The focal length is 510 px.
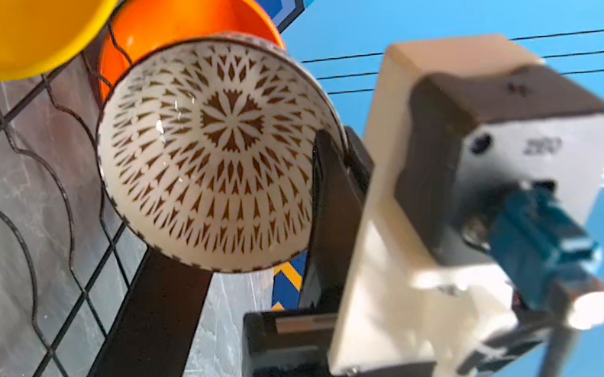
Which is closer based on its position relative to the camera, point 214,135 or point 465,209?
point 465,209

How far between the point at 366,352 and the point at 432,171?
0.219ft

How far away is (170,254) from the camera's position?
256 millimetres

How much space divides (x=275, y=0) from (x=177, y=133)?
0.424m

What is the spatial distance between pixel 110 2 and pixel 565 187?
0.370 ft

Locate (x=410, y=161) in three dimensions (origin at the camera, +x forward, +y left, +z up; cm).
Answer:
(12.1, -2.3, 0.5)

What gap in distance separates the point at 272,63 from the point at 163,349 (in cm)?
14.4

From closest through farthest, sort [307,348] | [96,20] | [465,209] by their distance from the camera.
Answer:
[465,209] → [96,20] → [307,348]

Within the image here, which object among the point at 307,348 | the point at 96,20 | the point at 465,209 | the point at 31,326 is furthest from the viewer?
the point at 31,326

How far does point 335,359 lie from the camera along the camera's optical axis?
15.7 cm

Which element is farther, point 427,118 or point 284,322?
point 284,322

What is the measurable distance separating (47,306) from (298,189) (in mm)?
143

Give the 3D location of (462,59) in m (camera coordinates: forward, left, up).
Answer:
(0.121, -0.033, 0.025)

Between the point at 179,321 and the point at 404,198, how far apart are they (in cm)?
18.1

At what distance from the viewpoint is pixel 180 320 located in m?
0.269

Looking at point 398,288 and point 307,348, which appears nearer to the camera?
point 398,288

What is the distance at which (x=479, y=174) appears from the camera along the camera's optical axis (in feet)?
0.344

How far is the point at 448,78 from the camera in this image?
115mm

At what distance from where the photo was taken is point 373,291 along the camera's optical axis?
0.144 m

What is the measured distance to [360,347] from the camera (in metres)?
0.154

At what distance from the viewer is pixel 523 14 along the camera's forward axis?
2.189ft

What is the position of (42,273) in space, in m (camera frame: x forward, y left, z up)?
(0.245, 0.135, -0.041)

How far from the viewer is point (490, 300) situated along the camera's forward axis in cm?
12.5
